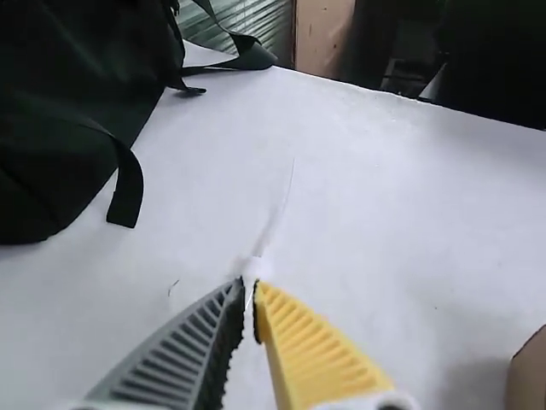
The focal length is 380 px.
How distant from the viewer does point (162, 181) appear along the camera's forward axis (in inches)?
13.14

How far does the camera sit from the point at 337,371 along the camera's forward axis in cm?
8.8

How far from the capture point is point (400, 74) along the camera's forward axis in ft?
5.041

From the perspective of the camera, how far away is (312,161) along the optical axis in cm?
35.8

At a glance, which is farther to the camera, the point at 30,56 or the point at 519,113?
the point at 519,113

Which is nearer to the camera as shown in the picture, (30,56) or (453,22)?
(30,56)

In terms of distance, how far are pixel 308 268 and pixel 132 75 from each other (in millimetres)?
259

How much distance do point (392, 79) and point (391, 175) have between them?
136.1cm

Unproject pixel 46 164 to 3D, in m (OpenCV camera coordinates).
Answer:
(-0.161, -0.029, 0.273)

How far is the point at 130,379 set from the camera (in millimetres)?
80

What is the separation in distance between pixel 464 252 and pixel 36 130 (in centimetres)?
31.8

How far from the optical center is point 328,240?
0.293m

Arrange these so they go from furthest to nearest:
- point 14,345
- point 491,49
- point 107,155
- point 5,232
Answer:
point 491,49 → point 107,155 → point 5,232 → point 14,345

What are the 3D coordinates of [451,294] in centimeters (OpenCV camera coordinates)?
(12.1, 6.0, 26.3)

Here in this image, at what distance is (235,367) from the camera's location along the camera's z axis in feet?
0.735

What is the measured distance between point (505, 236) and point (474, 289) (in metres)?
0.064

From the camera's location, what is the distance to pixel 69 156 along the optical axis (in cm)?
28.7
